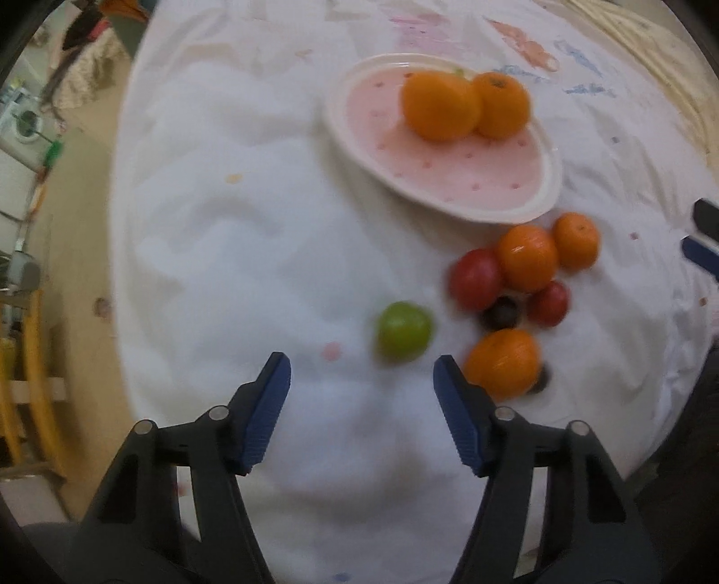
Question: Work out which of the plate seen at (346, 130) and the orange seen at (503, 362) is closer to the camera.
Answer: the orange

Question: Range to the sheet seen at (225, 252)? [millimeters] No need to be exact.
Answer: approx. 149mm

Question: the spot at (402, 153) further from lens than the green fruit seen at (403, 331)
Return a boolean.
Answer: true

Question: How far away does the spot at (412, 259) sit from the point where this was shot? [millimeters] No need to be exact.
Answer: approx. 161mm

